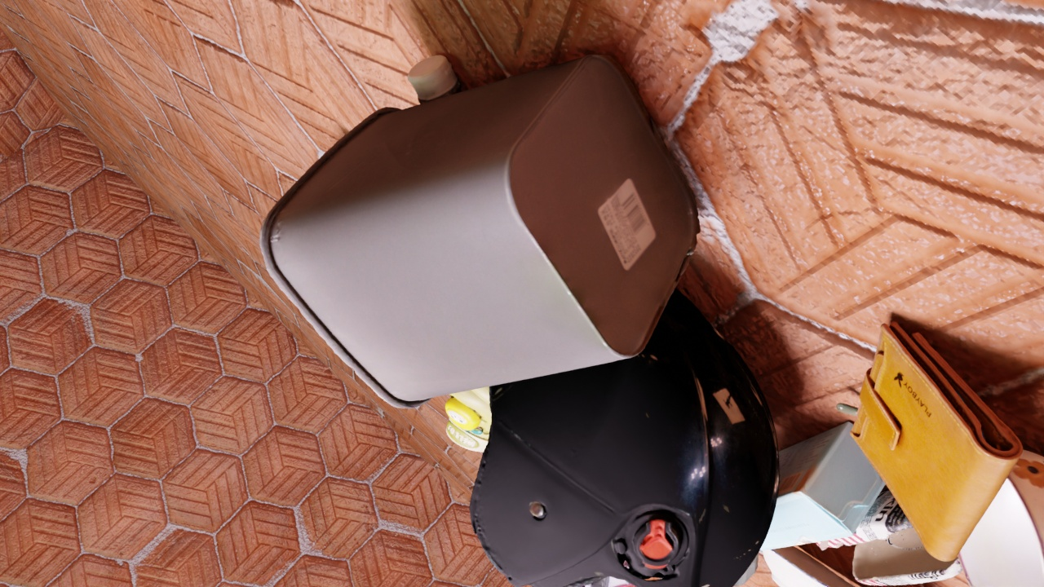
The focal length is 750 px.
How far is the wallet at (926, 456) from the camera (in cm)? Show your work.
Endpoints: (884, 324), (950, 561)
Actual size ≈ 15.7 cm
Size in the image = √((950 - 884)² + (561 - 324)²) = 246 px
Distance from the camera = focal length × actual size / size in the image = 750 × 15.7 / 246 = 47.9 cm
